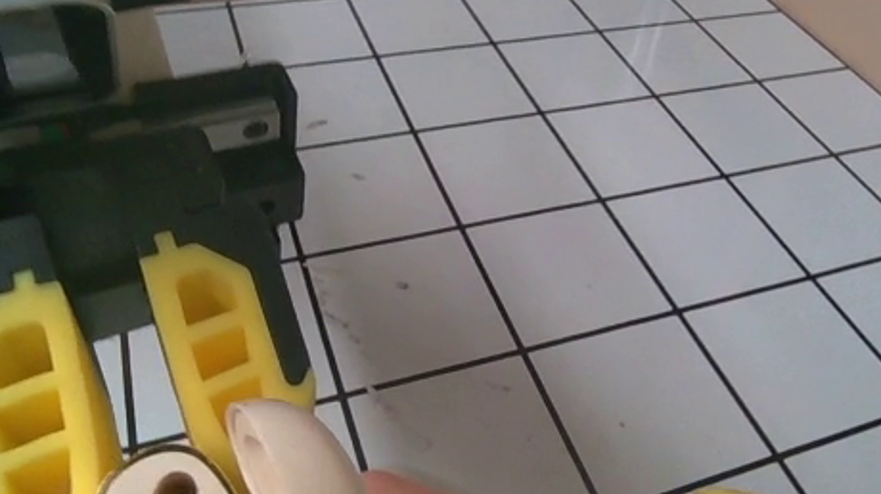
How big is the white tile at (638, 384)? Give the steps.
True size ≈ 9.3 cm
Edges: (612, 331), (688, 484)
Apparent size = √((688 − 612)² + (484 − 331)²) = 171 px
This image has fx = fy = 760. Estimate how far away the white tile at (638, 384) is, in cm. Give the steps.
Depth = focal length × true size ÷ apparent size = 760 × 9.3 ÷ 171 = 41.3 cm
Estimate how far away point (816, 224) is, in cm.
51.2
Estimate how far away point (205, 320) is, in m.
0.147
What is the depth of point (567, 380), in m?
0.405
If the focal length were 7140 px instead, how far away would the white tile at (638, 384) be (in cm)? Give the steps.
Depth = focal length × true size ÷ apparent size = 7140 × 9.3 ÷ 171 = 388.3 cm
